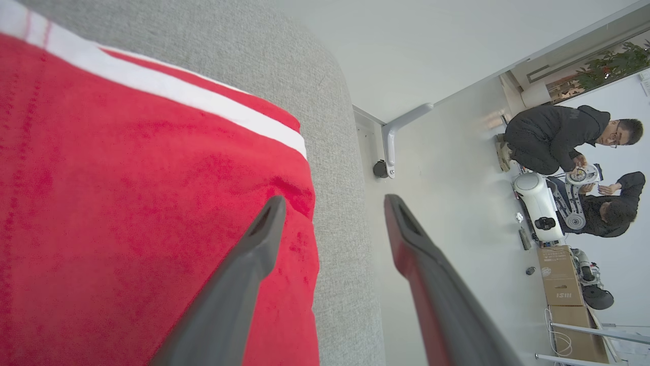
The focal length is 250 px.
What's the camera depth reading for the point at [332, 232] in m?
Answer: 0.205
what's the gap in depth from the point at [133, 28] to the point at [241, 20]
Use m.
Answer: 0.055
closer to camera: the point at [248, 46] or the point at [112, 35]?
Answer: point at [112, 35]
the depth at the point at [344, 273] in m?
Answer: 0.203
Tell me how far into the scene the point at [329, 316] sits, measured from the camera. Use m.
Answer: 0.183
How much distance lies between the point at [133, 28] and the point at [241, 20], point to point in m?
Answer: 0.081
